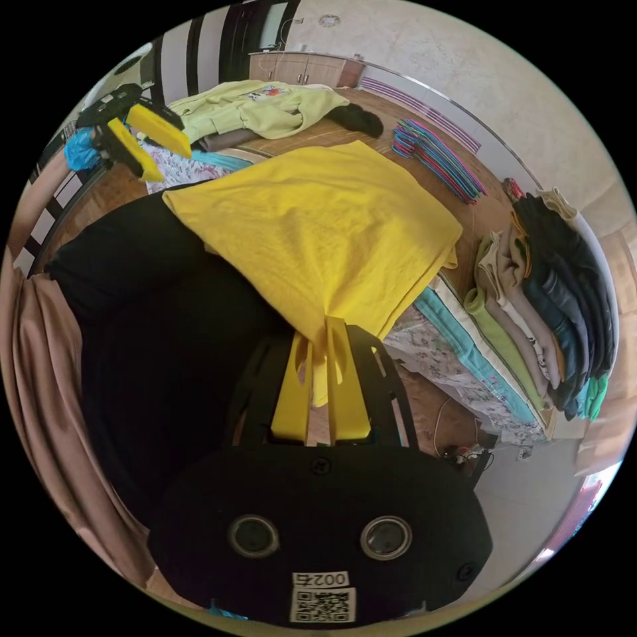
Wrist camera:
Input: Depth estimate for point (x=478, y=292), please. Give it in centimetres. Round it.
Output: around 36 centimetres
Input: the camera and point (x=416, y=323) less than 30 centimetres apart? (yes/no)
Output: no
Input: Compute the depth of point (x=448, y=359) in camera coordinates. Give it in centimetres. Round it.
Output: around 50 centimetres
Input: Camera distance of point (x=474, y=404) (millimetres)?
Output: around 649 millimetres
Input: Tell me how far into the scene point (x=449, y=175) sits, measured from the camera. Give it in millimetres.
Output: around 492 millimetres
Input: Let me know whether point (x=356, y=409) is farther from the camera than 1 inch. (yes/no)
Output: yes
